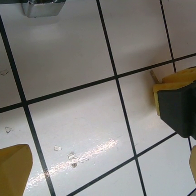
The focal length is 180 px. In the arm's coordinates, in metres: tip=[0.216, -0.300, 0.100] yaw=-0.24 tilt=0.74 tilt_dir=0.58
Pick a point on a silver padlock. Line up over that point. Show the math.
Silver padlock: at (44, 0)
Going straight down, the gripper lands at: (60, 128)
Error right in the picture ~ -0.024 m
Error up in the picture ~ 0.104 m
Picture right, in the arm's axes = (cos(yaw), sin(yaw)) = (cos(-0.24), sin(-0.24)) = (0.971, -0.238)
Picture up, in the arm's axes = (-sin(yaw), cos(yaw)) = (0.238, 0.971)
Move = error right * picture right + error up * picture up = -0.024 * (0.971, -0.238) + 0.104 * (0.238, 0.971) = (0.001, 0.107) m
New position = tip + move = (0.216, -0.300) + (0.001, 0.107) = (0.217, -0.193) m
Length of the move = sqrt(0.001**2 + 0.107**2) = 0.107 m
Already lined up (within 0.02 m)? 0.107 >= 0.02, so no
